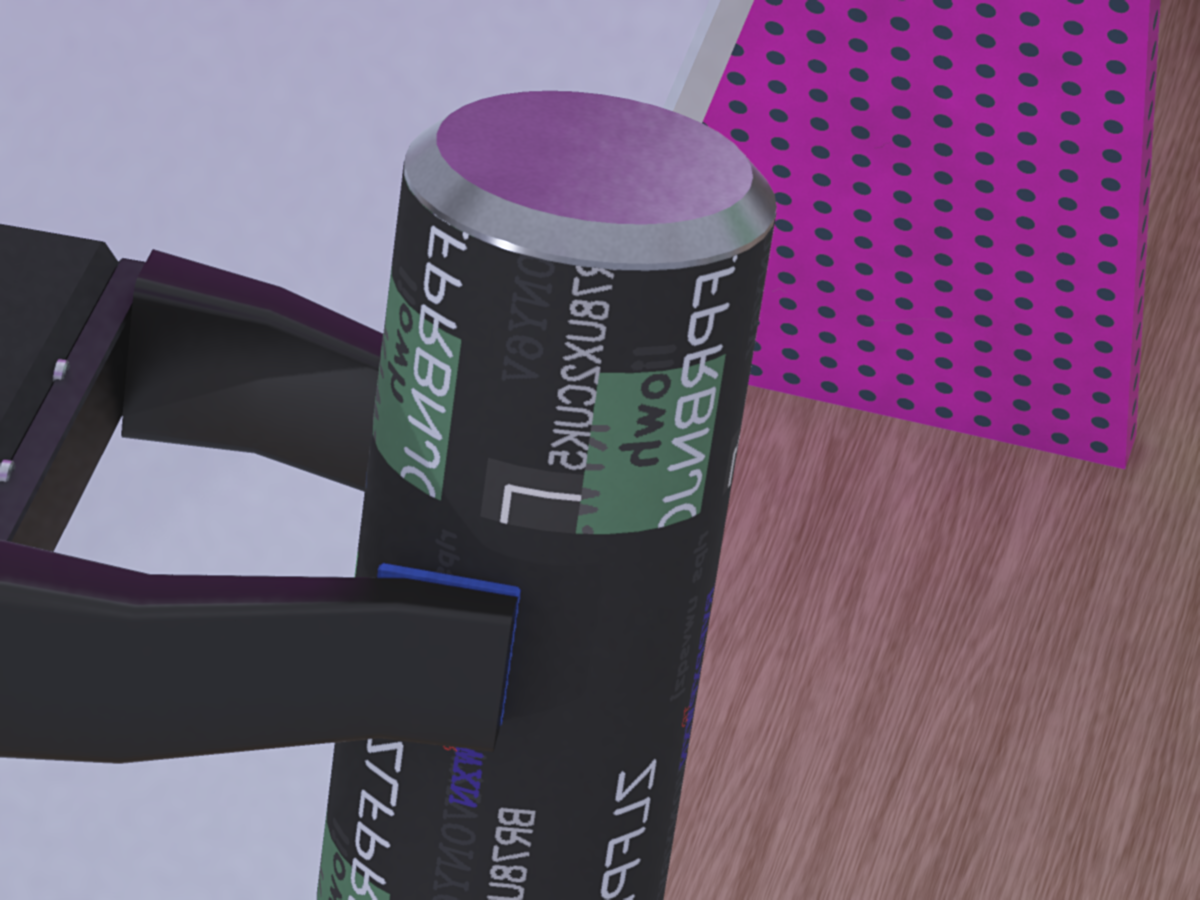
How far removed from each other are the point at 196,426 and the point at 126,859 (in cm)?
24.7

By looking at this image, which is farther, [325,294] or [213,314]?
[325,294]

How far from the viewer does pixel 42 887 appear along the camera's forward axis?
89.9 centimetres

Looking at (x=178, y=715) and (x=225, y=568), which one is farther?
(x=225, y=568)

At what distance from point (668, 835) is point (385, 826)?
4.4 cm

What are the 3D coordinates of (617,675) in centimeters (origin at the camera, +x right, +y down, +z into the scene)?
(0.3, 3.2, 61.2)

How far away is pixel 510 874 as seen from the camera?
0.62m

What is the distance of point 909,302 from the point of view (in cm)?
185.8

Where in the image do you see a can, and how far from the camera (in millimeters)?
(556, 483), 594 millimeters

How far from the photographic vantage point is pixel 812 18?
1.73 metres

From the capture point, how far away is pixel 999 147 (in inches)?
69.19

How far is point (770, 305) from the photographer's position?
1892mm

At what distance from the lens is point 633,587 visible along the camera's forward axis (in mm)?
605

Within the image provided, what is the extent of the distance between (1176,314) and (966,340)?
0.14 metres

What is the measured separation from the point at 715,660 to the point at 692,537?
1248 millimetres

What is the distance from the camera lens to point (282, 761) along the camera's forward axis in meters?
0.91

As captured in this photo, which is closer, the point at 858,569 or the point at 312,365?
the point at 312,365

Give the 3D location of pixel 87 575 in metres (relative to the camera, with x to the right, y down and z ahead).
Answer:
(-0.070, 0.017, 0.585)
